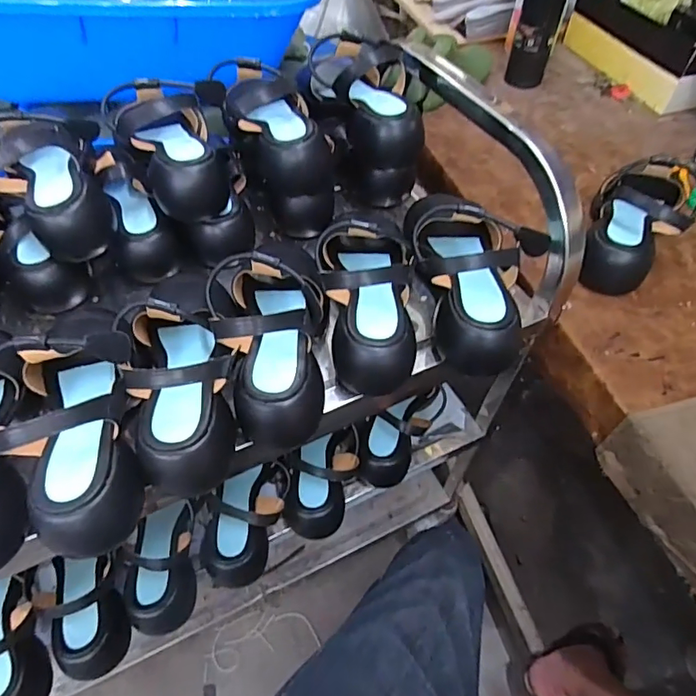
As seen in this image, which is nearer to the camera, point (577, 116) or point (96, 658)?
point (96, 658)

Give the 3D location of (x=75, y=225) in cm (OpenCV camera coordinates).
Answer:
(-26.9, -12.1, 47.7)

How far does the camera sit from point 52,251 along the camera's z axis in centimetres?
49.2

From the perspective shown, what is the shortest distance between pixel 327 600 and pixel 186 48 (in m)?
1.012

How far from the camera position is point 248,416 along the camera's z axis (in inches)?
16.52

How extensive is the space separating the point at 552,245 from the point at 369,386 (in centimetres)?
23.0

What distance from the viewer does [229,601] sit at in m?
0.882

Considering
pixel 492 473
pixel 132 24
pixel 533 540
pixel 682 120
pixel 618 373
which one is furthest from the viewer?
pixel 492 473

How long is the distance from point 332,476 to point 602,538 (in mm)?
767

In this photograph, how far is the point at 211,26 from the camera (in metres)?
0.682

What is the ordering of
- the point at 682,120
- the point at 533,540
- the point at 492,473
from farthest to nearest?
1. the point at 492,473
2. the point at 533,540
3. the point at 682,120

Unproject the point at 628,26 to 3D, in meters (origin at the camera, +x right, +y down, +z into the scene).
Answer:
(0.516, -0.594, 0.936)

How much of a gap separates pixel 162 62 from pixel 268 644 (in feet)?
3.403

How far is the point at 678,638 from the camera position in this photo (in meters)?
0.974

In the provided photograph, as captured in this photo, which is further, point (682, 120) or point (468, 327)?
point (682, 120)

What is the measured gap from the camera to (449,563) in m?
0.616

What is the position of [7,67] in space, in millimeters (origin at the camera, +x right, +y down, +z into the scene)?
(-482, -397, 673)

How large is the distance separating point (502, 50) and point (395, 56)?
617 mm

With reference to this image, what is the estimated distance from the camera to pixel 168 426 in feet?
1.289

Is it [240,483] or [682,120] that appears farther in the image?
[682,120]

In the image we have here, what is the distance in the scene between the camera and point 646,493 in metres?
0.519

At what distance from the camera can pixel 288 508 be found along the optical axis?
25.54 inches

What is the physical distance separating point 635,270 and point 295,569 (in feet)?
2.366
